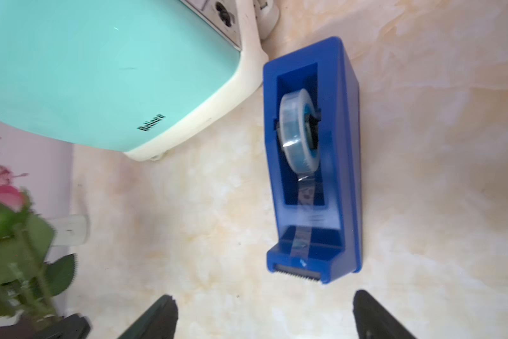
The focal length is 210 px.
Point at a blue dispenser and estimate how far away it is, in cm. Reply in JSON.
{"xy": [315, 69], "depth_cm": 14.5}
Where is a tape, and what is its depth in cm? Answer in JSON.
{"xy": [298, 133], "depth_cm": 12.7}
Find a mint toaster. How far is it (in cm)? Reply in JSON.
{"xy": [113, 74], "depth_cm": 18.1}
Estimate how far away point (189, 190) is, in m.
0.30
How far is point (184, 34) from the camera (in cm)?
16.5
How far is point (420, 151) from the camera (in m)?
0.16
